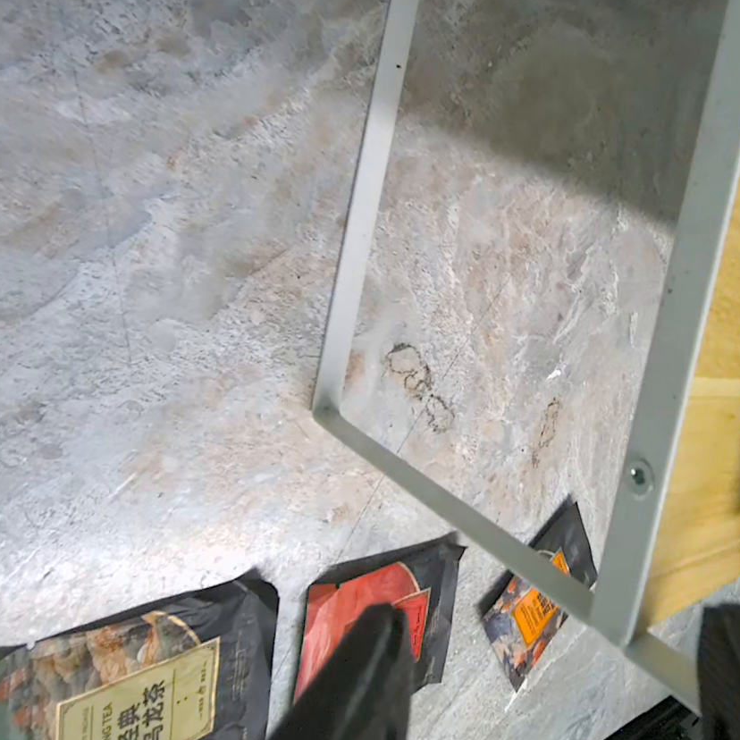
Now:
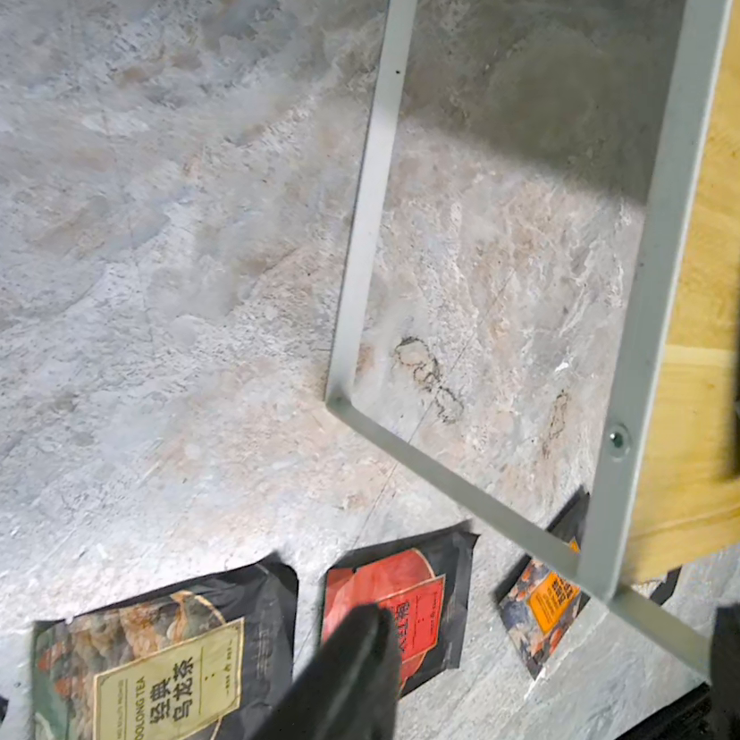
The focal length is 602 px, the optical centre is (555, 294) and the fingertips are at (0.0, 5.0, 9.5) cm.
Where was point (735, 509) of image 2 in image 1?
out of view
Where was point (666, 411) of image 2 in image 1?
[690, 446]
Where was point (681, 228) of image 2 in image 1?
[714, 254]
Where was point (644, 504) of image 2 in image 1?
[664, 543]
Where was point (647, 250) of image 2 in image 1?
[677, 275]
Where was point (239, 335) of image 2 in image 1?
[223, 341]
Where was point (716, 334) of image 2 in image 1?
out of view
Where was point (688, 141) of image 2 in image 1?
[725, 162]
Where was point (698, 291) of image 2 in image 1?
[726, 320]
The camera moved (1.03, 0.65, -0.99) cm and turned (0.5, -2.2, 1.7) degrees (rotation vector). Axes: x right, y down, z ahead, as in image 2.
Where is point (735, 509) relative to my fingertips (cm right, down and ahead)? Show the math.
Match in image 1: out of view, so can't triangulate
Depth ≈ 18.9 cm
Right of the camera ≈ 5.6 cm
Down from the camera ≈ 6.3 cm
Offset = (right, down, depth) − fingertips = (5.6, 6.3, 18.9) − (0.0, 5.0, 9.5) = (5.6, 1.3, 9.4) cm
Between the fingers? no
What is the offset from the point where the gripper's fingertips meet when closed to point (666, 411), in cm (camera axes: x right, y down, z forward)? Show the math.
Match in image 1: (690, 446)
Lens distortion: small
Corrected for the turn = (690, 446) rotated by (-0.5, 2.2, -1.7) degrees = (719, 449)
Shift in x = 719 − 666 = 53 px
Pixels from centre = 719 − 555 = 164 px
Depth = (focal length × move right − pixels from centre × move ahead) / shift = (602 × 1.03 − 164 × (-0.99)) / 53 = (620.06 − (-162.36)) / 53 = 782.42 / 53 = 14.8 cm
Right of the camera ≈ 2.7 cm
Down from the camera ≈ 2.7 cm
Offset = (right, down, depth) − fingertips = (2.7, 2.7, 14.8) − (0.0, 5.0, 9.5) = (2.7, -2.3, 5.3) cm
Between the fingers? no
